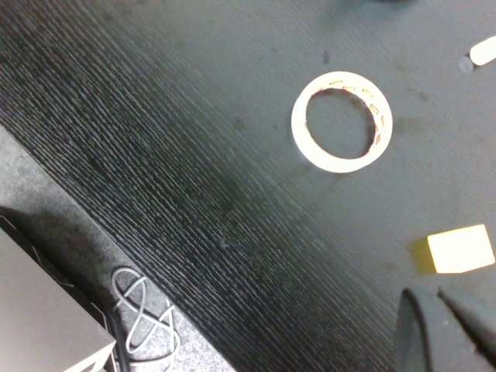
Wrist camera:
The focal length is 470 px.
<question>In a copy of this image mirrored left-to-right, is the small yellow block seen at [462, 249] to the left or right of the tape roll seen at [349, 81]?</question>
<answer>left</answer>
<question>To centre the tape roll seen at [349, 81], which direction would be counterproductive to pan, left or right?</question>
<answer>left</answer>
